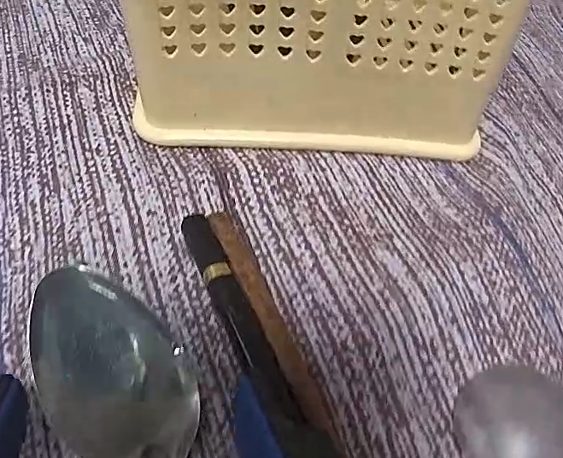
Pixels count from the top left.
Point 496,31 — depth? 15.0 centimetres
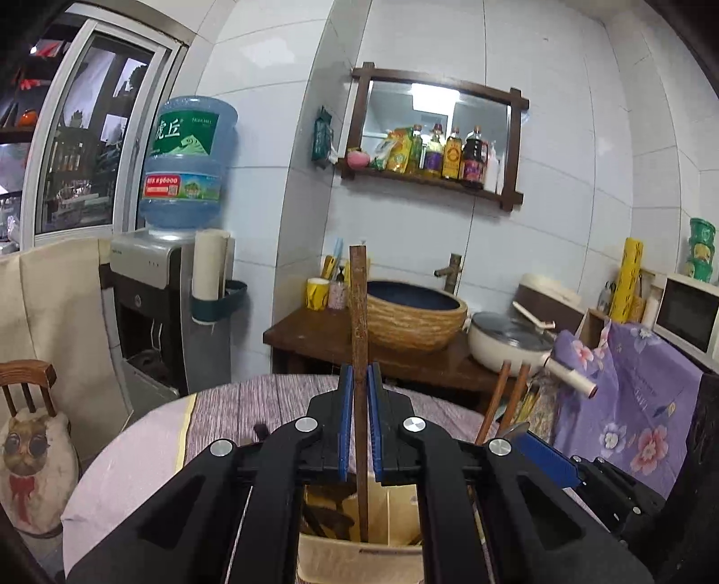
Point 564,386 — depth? 60.1 centimetres
